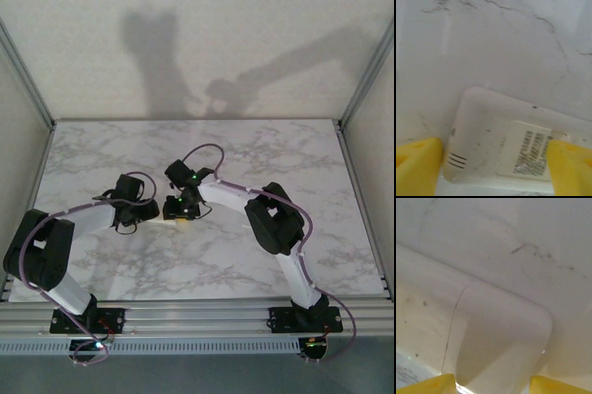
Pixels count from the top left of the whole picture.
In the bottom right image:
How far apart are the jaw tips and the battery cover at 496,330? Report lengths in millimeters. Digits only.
29
